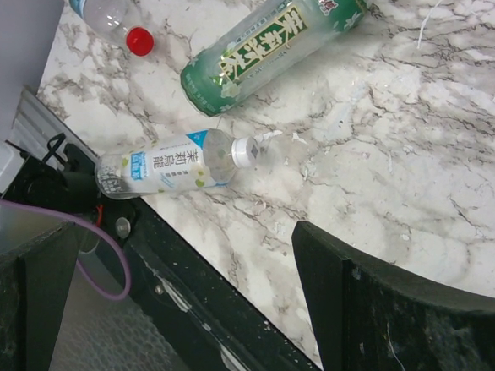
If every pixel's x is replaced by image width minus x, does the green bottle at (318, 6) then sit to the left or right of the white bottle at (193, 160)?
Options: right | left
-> left
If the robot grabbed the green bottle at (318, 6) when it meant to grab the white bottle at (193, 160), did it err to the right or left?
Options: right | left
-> right
